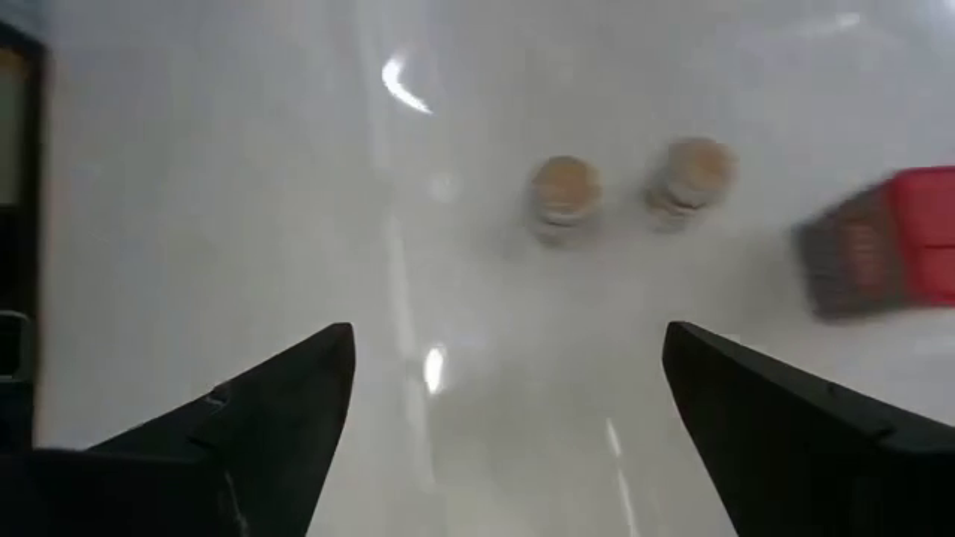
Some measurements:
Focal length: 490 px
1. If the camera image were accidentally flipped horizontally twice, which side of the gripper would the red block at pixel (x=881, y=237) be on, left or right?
right
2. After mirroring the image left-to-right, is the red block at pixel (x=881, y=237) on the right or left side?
left
